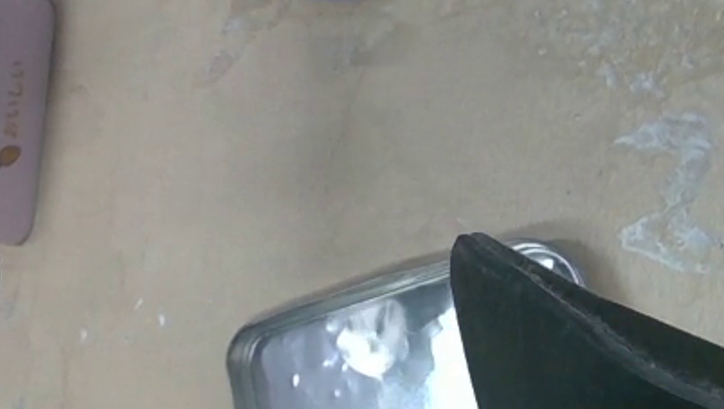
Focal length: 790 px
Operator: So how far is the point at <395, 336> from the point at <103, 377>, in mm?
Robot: 209 mm
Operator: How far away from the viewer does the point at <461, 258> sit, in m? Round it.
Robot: 0.15 m
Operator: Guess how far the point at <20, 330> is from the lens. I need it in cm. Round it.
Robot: 52 cm
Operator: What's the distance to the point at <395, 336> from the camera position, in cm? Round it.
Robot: 36 cm
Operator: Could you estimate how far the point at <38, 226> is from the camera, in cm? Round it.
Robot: 51 cm
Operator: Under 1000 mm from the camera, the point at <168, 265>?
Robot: yes
